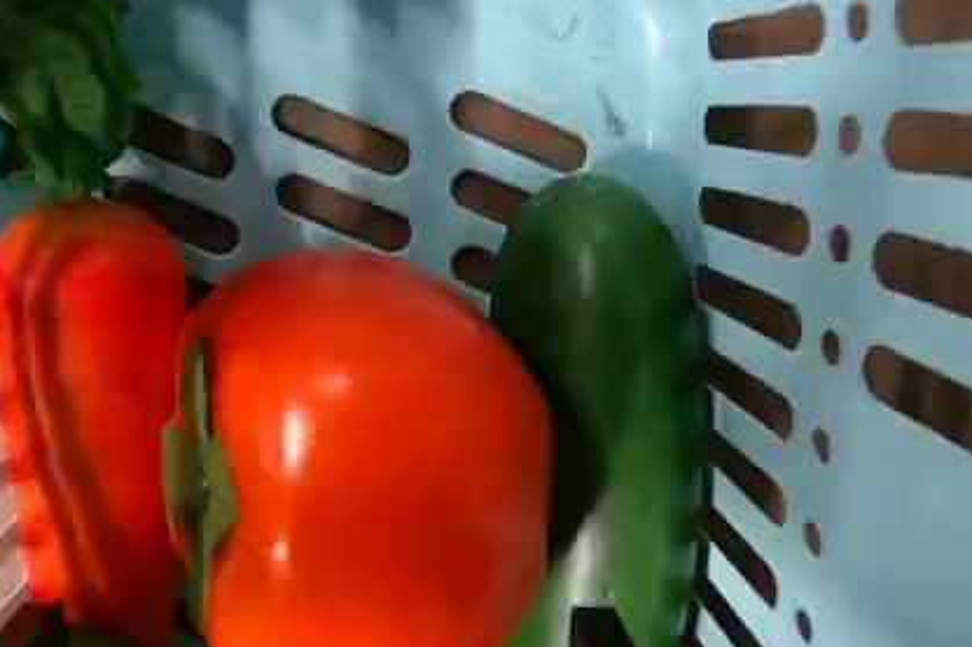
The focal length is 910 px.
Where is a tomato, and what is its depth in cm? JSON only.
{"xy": [368, 475], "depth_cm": 14.8}
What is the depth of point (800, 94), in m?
0.142
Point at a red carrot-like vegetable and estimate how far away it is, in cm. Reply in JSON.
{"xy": [85, 416], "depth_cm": 18.6}
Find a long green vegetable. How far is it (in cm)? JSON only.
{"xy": [601, 437], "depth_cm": 18.2}
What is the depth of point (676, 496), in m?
0.183
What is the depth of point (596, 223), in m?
0.186
